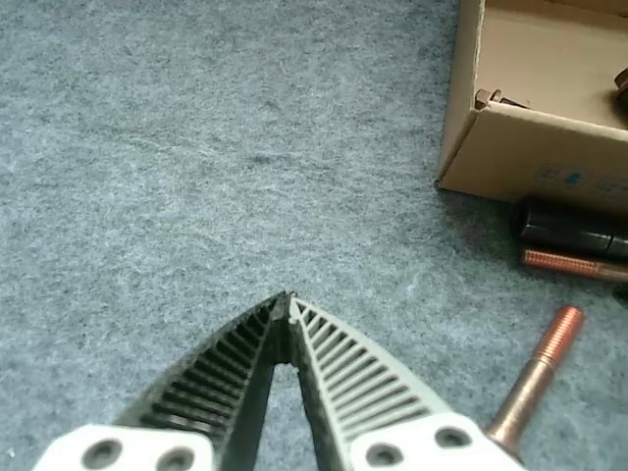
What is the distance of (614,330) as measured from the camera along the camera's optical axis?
0.583ft

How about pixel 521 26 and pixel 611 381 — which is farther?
pixel 521 26

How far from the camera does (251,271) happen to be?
0.185 metres

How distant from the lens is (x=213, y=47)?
0.241 metres

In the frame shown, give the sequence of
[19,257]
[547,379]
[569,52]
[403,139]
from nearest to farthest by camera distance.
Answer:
[547,379], [19,257], [403,139], [569,52]

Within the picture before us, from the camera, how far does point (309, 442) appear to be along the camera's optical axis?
158 mm

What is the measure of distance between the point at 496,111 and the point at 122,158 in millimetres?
162

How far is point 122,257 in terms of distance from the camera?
7.34 inches

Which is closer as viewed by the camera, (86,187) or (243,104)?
(86,187)

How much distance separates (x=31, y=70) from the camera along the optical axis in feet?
0.757

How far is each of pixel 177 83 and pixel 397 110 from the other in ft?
0.374

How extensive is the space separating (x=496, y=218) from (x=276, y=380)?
0.388ft

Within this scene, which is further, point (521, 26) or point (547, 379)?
point (521, 26)

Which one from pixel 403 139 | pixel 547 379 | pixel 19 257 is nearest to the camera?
pixel 547 379

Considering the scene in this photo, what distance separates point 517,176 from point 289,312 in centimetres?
11.5

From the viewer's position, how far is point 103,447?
0.073 meters

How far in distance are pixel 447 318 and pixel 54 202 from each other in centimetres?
17.7

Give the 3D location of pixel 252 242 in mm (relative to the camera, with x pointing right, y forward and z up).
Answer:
(-27, 191, -3)

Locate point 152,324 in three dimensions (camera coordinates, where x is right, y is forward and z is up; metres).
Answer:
(-0.064, 0.175, -0.035)

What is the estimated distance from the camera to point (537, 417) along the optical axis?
16.3 cm

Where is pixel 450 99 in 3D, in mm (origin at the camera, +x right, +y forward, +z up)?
(66, 215, 66)

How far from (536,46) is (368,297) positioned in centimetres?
17.3

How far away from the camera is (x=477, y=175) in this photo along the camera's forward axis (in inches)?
7.32
